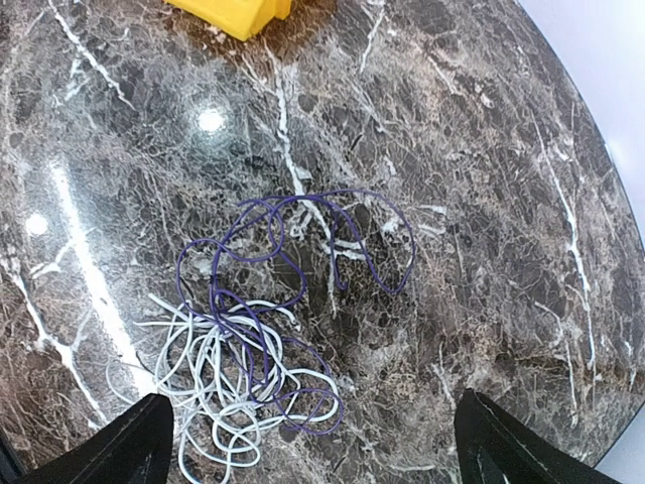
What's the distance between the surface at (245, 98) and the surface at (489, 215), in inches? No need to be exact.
Around 9 in
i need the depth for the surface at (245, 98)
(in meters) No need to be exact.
Around 0.25 m
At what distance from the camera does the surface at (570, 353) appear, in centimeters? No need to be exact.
Around 27 cm
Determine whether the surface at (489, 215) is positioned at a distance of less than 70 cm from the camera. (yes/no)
Yes
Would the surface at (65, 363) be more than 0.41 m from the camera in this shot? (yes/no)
No
